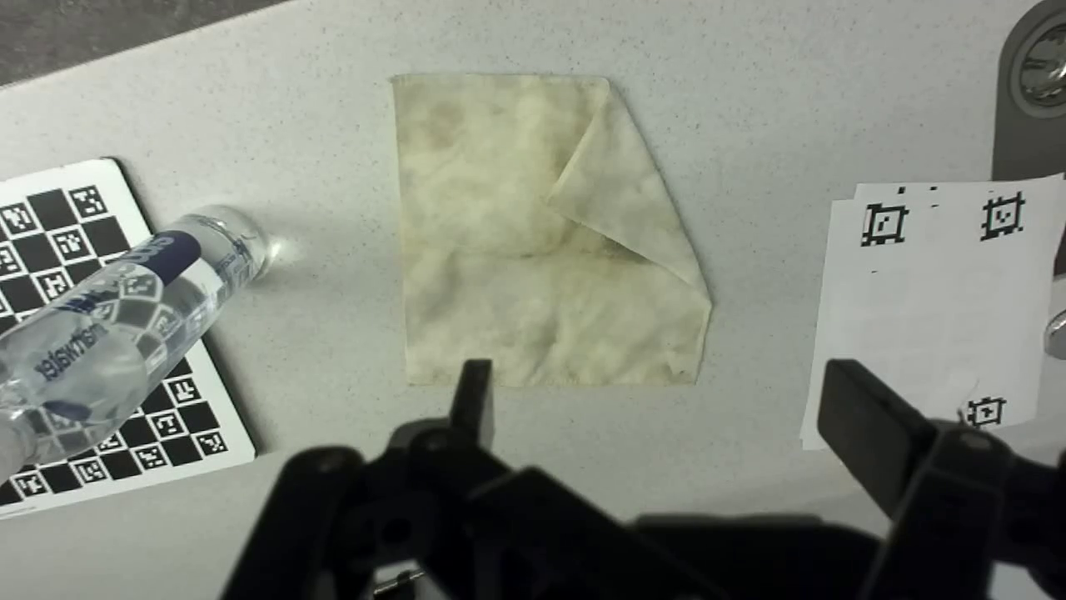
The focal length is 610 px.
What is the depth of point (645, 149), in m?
0.506
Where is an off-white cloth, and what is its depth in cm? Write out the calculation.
Position in the image: (556, 288)
Edge pixels: (550, 77), (554, 383)
Size in pixels = √((554 - 550)² + (383 - 77)²) = 306 px
Actual size ≈ 28.2 cm
Distance = focal length · actual size / size in pixels = 610 · 28.2 / 306 = 56.2 cm
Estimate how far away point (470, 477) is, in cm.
10.5
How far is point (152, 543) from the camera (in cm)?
65.3
